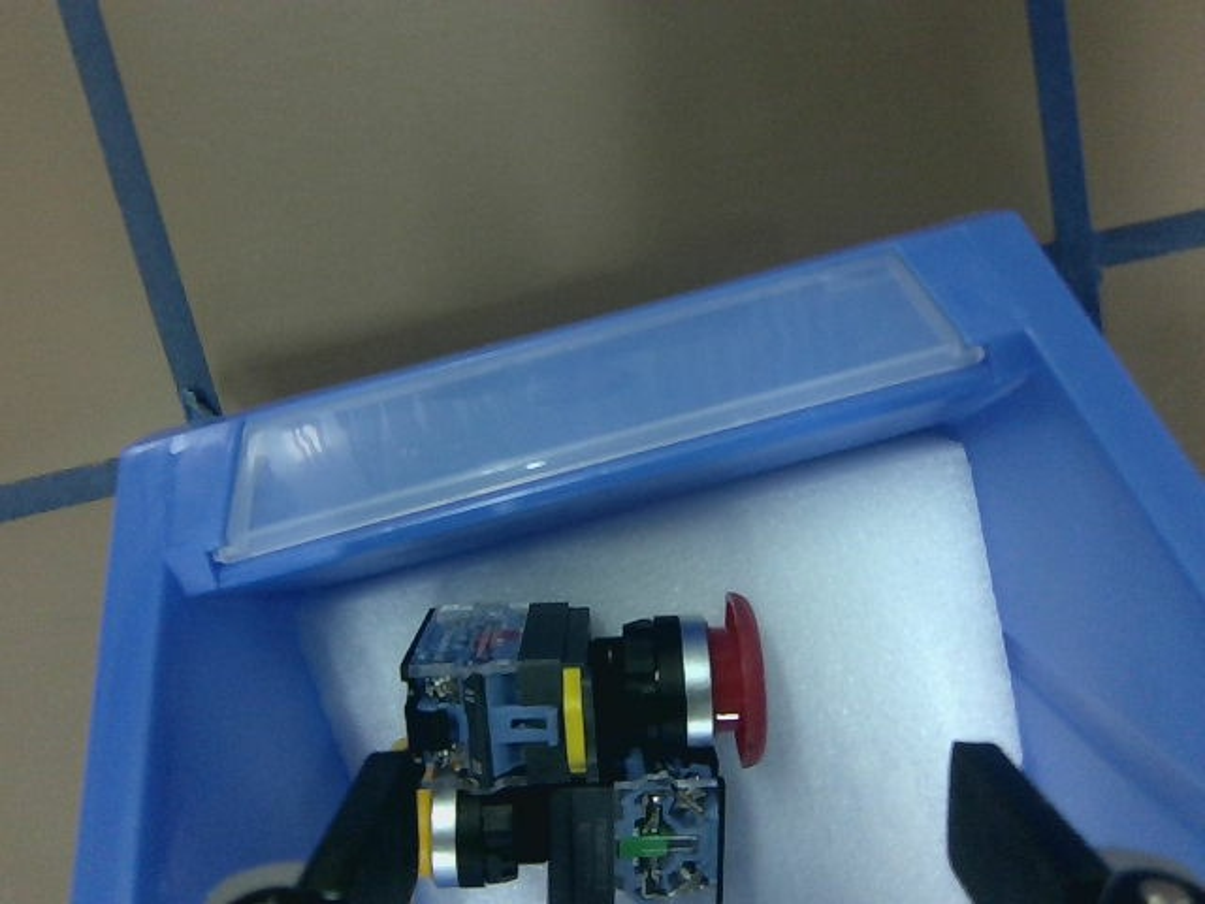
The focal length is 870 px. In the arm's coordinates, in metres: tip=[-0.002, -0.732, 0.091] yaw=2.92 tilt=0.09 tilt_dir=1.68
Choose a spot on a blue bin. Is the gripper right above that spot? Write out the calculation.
Blue bin: at (947, 330)
Spot straight below the gripper: (661, 696)
Offset right in the image: about 0.056 m
Offset up in the image: about 0.079 m
Image right, in the arm's axes = (cos(yaw), sin(yaw)) = (cos(2.92), sin(2.92)) = (-0.976, 0.220)
Image up, in the arm's axes = (-sin(yaw), cos(yaw)) = (-0.220, -0.976)
Move = offset right * image right + offset up * image up = 0.056 * (-0.976, 0.220) + 0.079 * (-0.220, -0.976) = (-0.072, -0.065) m
New position = tip + move = (-0.002, -0.732) + (-0.072, -0.065) = (-0.074, -0.797) m
Distance to move = sqrt((-0.072)^2 + (-0.065)^2) = 0.097 m
Lined up (within 0.02 m)? 0.097 >= 0.02, so no
